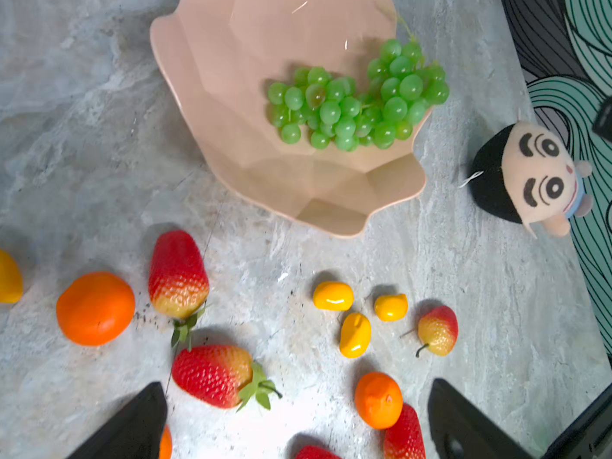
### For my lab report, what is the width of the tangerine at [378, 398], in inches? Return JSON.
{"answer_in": 1.6}

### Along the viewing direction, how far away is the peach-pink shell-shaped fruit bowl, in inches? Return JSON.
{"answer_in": 10.9}

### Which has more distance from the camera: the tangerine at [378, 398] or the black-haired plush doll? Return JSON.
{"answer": "black-haired plush doll"}

